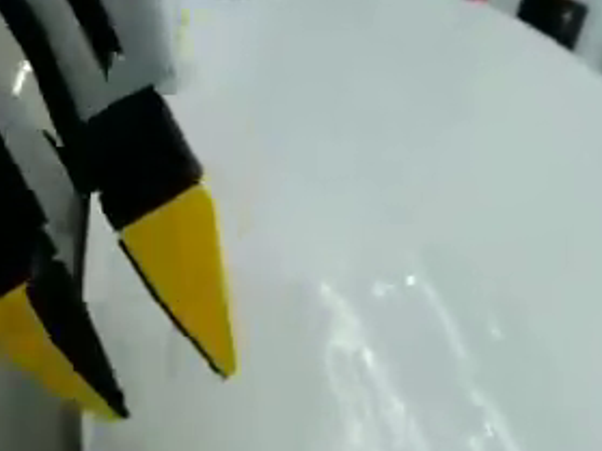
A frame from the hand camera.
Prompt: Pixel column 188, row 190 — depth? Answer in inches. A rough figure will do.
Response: 4 inches

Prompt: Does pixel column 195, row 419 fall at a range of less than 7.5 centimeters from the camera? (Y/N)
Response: N

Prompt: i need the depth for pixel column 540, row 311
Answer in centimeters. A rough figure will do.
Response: 28 centimeters

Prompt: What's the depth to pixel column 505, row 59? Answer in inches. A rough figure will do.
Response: 32 inches

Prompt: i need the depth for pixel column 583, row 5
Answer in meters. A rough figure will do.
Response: 1.97 meters

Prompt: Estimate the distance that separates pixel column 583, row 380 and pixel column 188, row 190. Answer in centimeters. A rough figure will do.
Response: 27 centimeters

